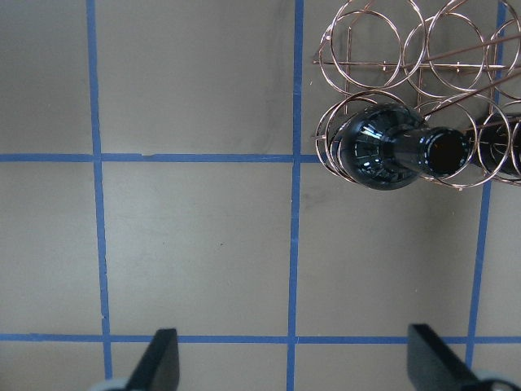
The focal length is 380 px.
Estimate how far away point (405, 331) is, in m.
0.496
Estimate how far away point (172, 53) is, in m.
0.442
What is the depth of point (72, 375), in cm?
50.6
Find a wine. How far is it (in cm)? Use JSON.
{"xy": [384, 146], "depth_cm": 27.1}
